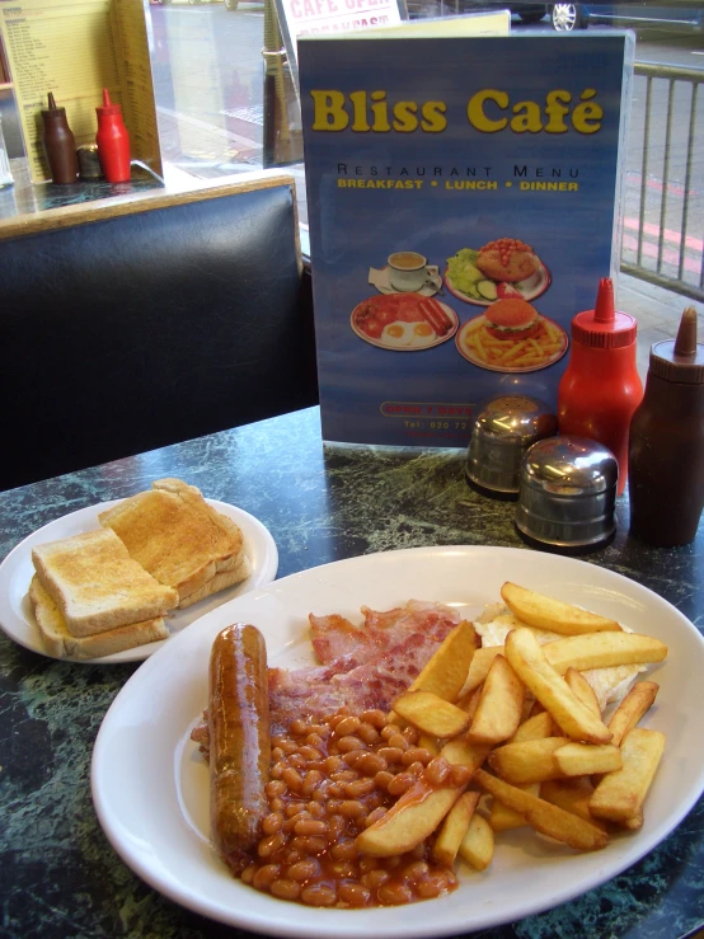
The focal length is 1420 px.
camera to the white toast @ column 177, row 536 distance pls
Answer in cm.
About 91.8 centimeters
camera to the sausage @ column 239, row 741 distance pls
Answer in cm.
About 72.0 centimeters
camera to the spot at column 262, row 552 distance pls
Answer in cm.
About 90.0 centimeters
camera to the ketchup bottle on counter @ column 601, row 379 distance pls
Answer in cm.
About 91.8 centimeters
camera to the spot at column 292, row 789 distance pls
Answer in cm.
About 71.7 centimeters
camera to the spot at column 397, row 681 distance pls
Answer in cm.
About 78.5 centimeters
